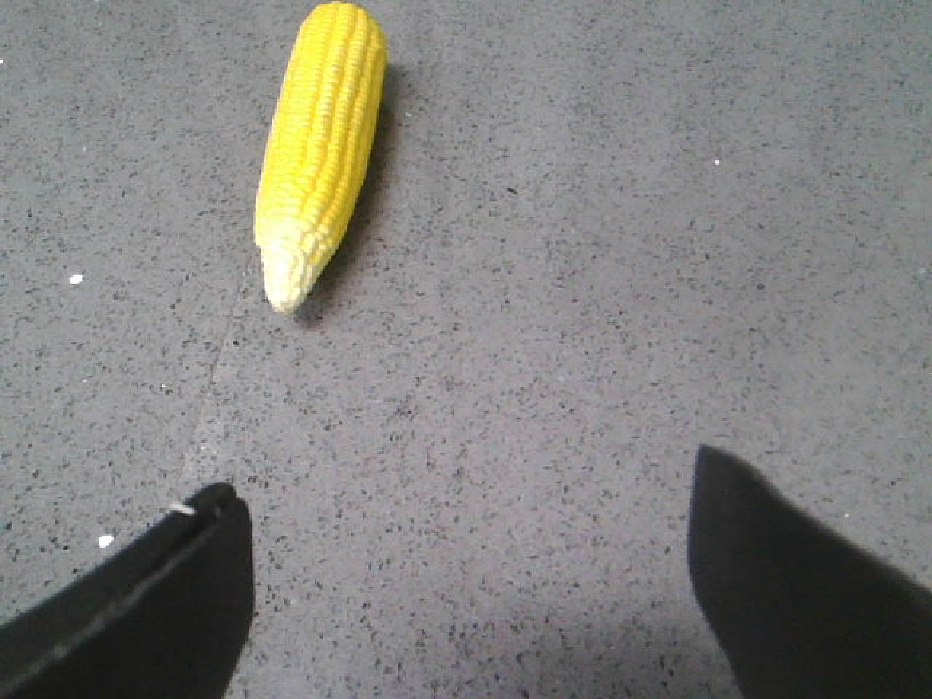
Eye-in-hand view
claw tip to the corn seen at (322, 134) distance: 0.250 m
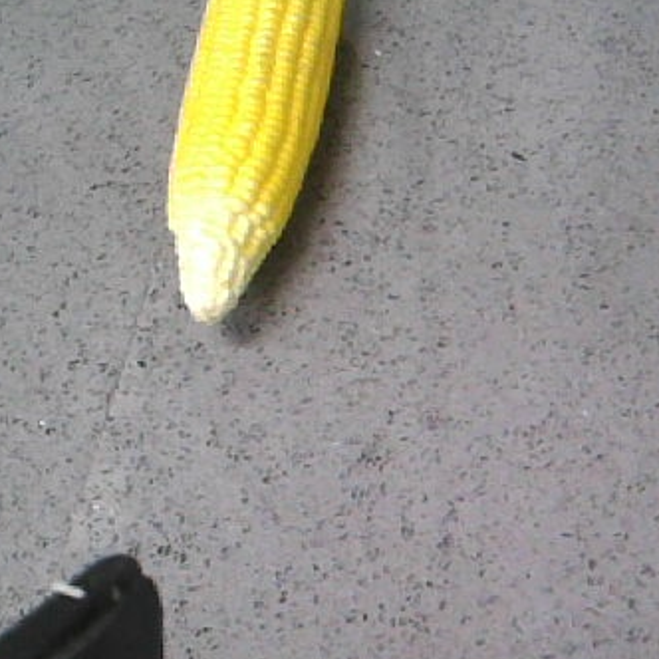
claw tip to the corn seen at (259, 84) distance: 0.248 m
